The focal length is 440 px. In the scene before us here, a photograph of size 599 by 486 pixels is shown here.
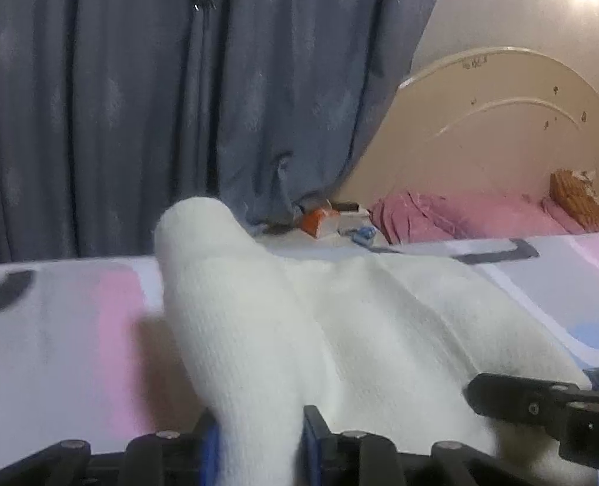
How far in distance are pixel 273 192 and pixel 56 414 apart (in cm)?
100.9

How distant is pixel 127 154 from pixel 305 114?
0.474 meters

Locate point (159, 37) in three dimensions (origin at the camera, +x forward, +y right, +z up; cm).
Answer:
(98.8, -33.6, 53.4)

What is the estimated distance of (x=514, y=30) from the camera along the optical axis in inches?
52.16

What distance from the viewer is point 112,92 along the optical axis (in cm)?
97.8

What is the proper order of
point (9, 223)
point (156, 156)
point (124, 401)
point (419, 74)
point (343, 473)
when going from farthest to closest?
point (419, 74), point (156, 156), point (9, 223), point (124, 401), point (343, 473)

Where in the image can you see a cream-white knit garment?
(333, 337)

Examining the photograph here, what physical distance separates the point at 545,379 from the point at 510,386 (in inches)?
0.96

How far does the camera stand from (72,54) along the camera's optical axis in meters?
0.892

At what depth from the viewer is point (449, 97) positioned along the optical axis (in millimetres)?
1344

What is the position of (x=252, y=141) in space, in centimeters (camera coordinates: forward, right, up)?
(112.8, -11.9, 26.9)

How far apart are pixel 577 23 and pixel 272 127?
1434 mm

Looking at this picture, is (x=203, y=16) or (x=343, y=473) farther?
(x=203, y=16)

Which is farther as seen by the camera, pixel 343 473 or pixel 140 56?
pixel 140 56

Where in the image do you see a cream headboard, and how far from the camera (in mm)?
[509,131], 1489 mm

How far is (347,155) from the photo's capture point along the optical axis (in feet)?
3.959

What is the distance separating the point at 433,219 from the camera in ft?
4.535

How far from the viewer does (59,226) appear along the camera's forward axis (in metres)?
1.027

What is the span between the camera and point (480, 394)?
181 mm
